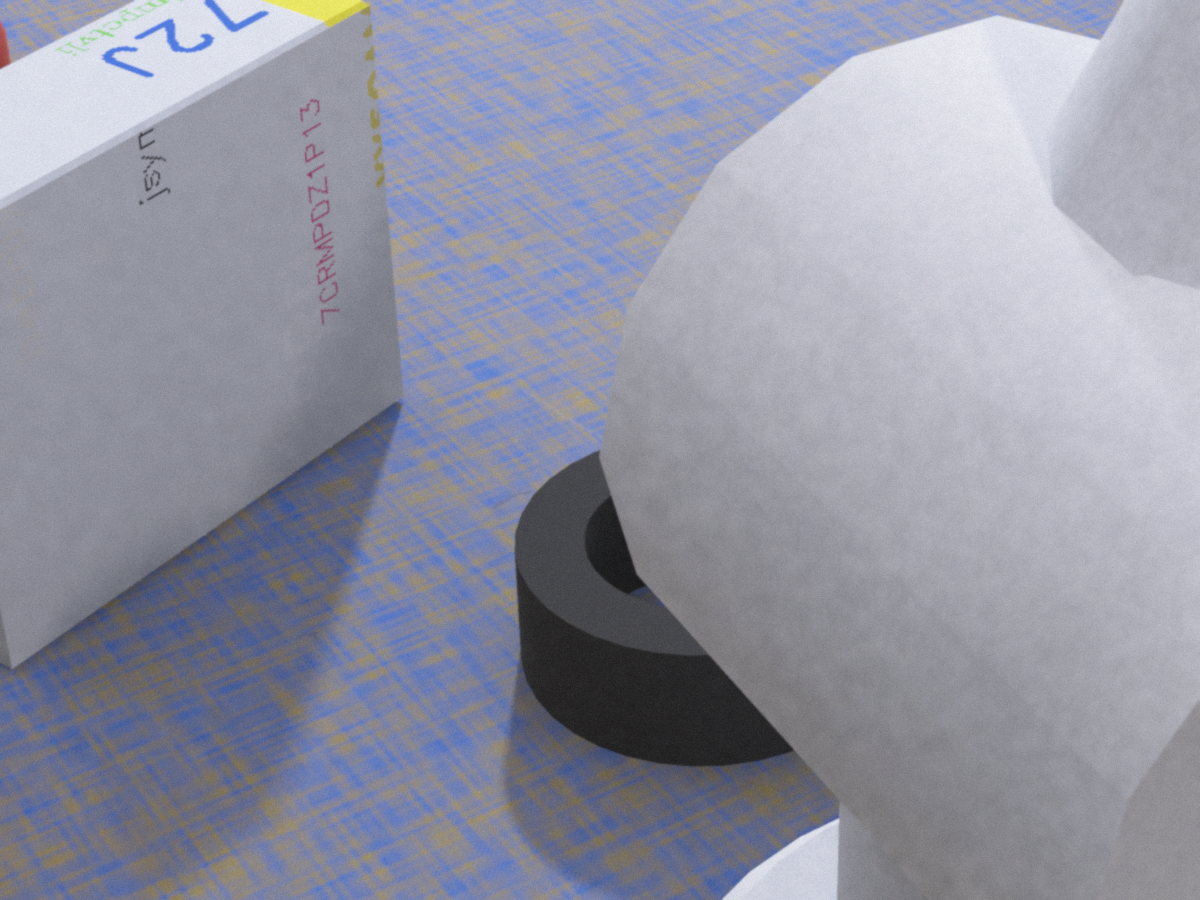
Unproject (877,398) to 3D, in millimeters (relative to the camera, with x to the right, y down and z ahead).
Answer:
(22, -4, 224)

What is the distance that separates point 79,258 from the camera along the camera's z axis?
0.371 m

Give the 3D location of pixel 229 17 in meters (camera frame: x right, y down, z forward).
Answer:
(-0.053, -0.062, 0.399)

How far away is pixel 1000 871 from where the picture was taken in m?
0.209

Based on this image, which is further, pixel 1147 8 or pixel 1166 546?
pixel 1147 8

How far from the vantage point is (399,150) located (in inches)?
20.08

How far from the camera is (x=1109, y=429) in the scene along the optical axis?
20.8 cm

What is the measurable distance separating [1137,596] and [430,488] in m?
0.232

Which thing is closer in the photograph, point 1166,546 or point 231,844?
point 1166,546

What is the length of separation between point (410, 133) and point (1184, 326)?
12.53 inches

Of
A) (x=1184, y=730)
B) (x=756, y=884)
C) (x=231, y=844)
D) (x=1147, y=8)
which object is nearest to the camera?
(x=1184, y=730)

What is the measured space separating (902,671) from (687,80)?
0.324 m

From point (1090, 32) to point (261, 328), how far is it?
0.681 feet

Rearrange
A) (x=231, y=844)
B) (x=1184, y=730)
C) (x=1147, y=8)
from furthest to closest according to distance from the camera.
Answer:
(x=231, y=844) > (x=1147, y=8) > (x=1184, y=730)

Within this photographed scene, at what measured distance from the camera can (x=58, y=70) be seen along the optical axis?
387 mm

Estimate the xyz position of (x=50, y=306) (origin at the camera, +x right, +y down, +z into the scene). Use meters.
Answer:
(-0.073, -0.019, 0.370)

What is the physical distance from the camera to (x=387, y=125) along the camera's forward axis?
518 millimetres

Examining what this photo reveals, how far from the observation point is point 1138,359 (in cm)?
21.1

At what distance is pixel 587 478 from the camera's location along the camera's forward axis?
1.280ft

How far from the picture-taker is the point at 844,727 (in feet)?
0.745

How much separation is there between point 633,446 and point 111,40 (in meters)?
0.169

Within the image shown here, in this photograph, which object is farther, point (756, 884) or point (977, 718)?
point (756, 884)
